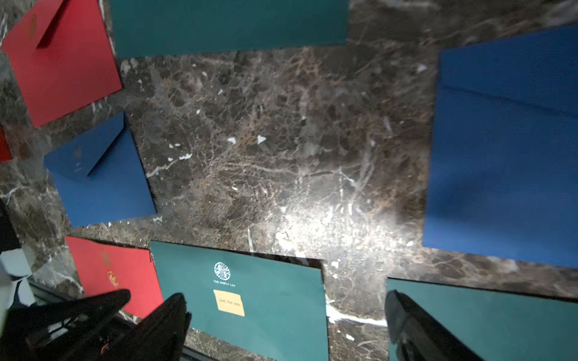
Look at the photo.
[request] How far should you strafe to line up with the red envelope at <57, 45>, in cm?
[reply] Left 26.5 cm
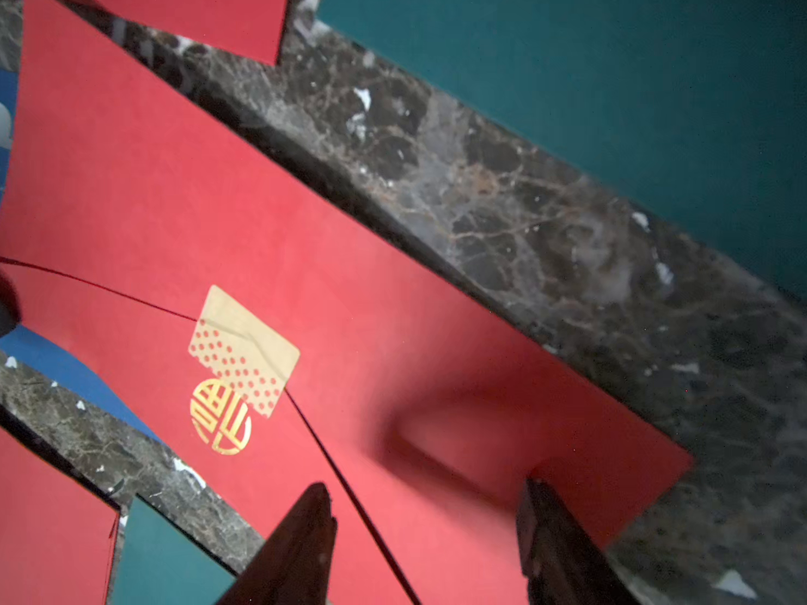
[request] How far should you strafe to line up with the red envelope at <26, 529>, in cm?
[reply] Left 19.8 cm
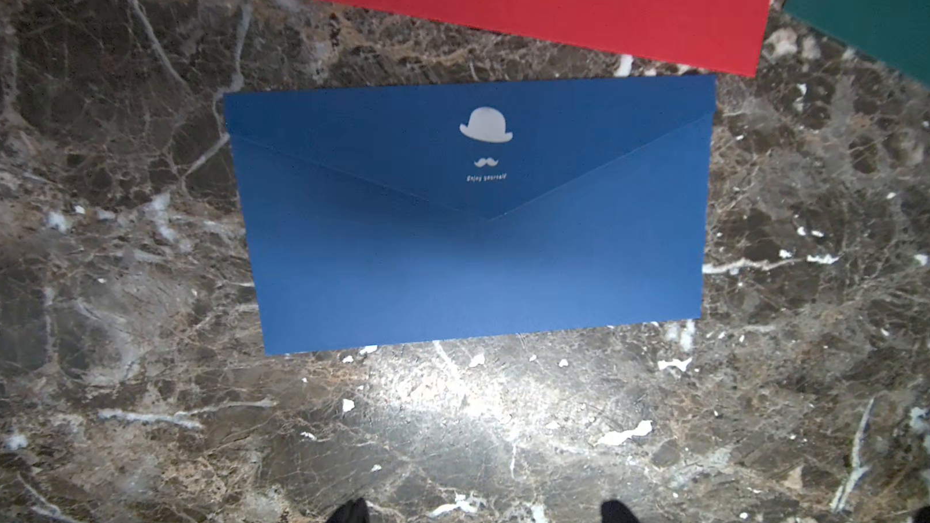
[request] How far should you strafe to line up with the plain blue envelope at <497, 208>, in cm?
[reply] Right 1.1 cm
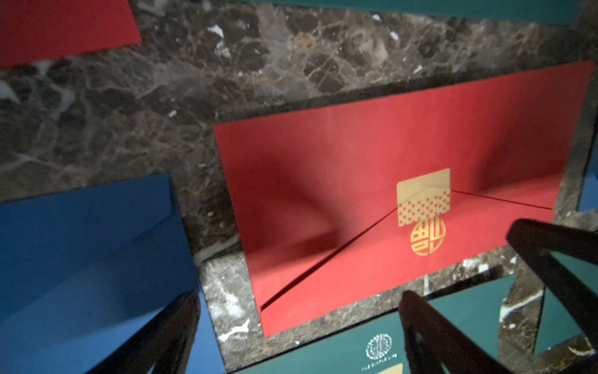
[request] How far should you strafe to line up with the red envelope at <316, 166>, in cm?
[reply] Right 1.1 cm
